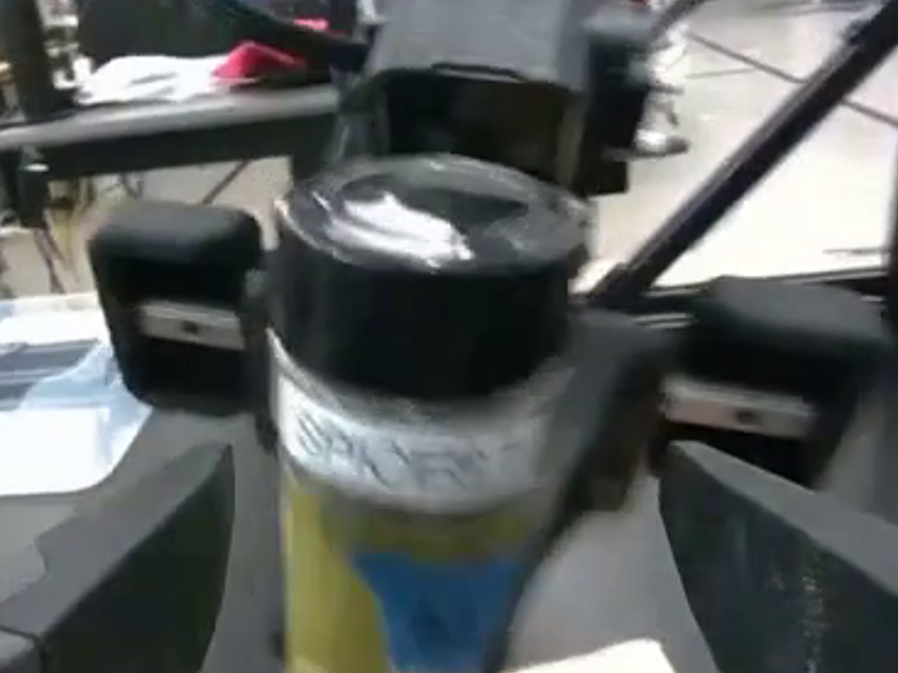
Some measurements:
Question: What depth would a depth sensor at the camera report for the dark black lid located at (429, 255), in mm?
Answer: 98

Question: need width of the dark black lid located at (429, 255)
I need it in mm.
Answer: 40

